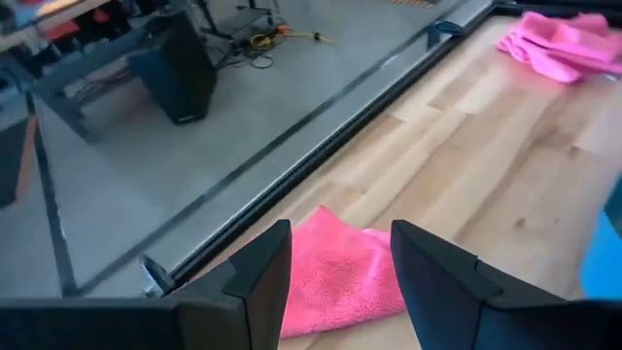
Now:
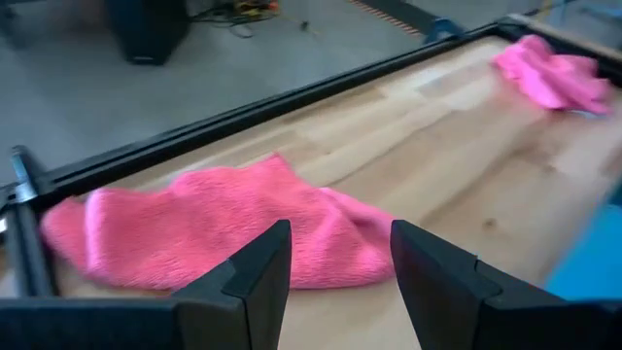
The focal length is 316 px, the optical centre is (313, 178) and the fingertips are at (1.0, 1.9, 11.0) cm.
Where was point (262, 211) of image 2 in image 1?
[322, 264]
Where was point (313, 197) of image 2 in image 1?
[359, 241]
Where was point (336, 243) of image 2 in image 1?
[385, 278]
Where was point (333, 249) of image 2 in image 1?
[384, 284]
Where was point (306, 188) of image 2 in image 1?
[352, 233]
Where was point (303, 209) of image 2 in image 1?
[354, 254]
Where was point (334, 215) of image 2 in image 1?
[380, 253]
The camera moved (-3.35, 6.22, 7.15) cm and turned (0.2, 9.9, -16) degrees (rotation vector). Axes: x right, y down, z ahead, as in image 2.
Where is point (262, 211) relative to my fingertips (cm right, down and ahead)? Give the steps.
Same point in image 1: (322, 264)
Lens distortion: small
Without the rotation = (322, 264) rotated by (-0.2, -9.9, 16) degrees = (243, 258)
Parallax in y = 258 - 211 = 47 px
Pixels from centre = 258 - 178 = 80 px
Depth = (focal length * move down - pixels from centre * move ahead) / parallax = (316 * 6.22 - 80 * 7.15) / 47 = (1965.52 - 572) / 47 = 1393.52 / 47 = 29.6 cm
Right of the camera = (x - centre x) * depth / focal length = (262 - 313) * 29.6 / 316 = -4.8 cm
Down from the camera = (y - centre y) * depth / focal length = (211 - 178) * 29.6 / 316 = 3.1 cm
From the fingertips = (right, down, depth) - fingertips = (-4.8, 3.1, 29.6) - (1.0, 1.9, 11.0) = (-5.8, 1.2, 18.6) cm
Between the fingers? no
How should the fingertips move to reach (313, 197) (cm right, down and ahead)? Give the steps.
Same point in image 1: (359, 241)
Lens distortion: small
Without the rotation = (359, 241) rotated by (-0.2, -9.9, 16) degrees = (286, 244)
Parallax in y = 244 - 197 = 47 px
Pixels from centre = 244 - 178 = 66 px
Depth = (focal length * move down - pixels from centre * move ahead) / parallax = (316 * 6.22 - 66 * 7.15) / 47 = (1965.52 - 471.9) / 47 = 1493.62 / 47 = 31.8 cm
Right of the camera = (x - centre x) * depth / focal length = (313 - 313) * 31.8 / 316 = 0.0 cm
Down from the camera = (y - centre y) * depth / focal length = (197 - 178) * 31.8 / 316 = 1.9 cm
From the fingertips = (right, down, depth) - fingertips = (0.0, 1.9, 31.8) - (1.0, 1.9, 11.0) = (-1.0, 0.0, 20.8) cm
Between the fingers? no
